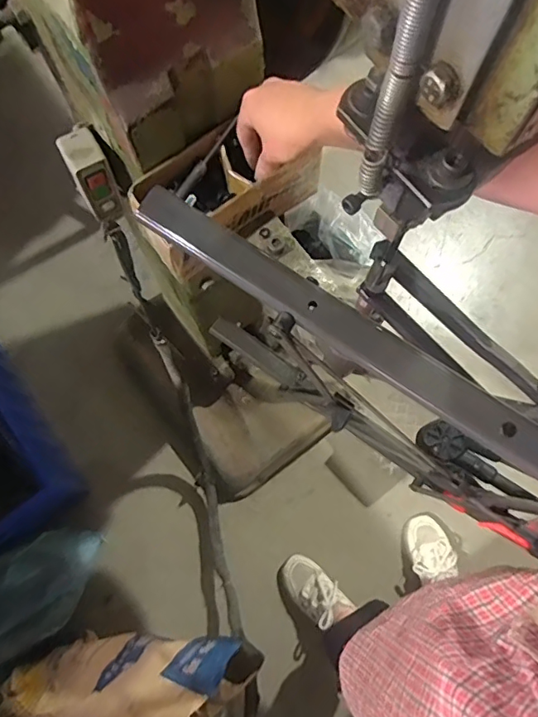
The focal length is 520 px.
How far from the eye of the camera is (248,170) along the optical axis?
1.745ft

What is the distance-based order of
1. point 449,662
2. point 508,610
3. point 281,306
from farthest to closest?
point 508,610 → point 449,662 → point 281,306

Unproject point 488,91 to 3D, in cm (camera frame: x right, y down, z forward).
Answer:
(6.5, -7.9, 15.4)

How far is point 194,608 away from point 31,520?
0.432 meters

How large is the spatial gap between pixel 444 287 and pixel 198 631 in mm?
1100

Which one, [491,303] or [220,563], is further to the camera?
[491,303]

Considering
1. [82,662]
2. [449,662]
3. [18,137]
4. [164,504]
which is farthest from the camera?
[18,137]

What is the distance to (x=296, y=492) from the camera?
1276 mm

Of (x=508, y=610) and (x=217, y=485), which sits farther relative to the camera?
(x=217, y=485)

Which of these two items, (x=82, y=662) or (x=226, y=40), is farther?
(x=82, y=662)

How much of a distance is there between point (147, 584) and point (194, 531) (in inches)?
6.38

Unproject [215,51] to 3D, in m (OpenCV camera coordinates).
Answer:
(-0.046, -0.262, 0.444)

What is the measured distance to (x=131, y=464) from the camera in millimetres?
1270

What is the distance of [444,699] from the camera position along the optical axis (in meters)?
0.465

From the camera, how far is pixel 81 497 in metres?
1.217

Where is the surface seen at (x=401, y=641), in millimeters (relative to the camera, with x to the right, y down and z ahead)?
(159, 338, 621)

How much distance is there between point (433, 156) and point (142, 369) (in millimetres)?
1118

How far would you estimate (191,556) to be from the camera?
1.266m

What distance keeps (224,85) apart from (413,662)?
613 mm

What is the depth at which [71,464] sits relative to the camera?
1231 millimetres

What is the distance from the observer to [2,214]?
1.558 meters

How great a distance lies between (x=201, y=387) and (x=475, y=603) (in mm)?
767

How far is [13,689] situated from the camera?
108.5cm
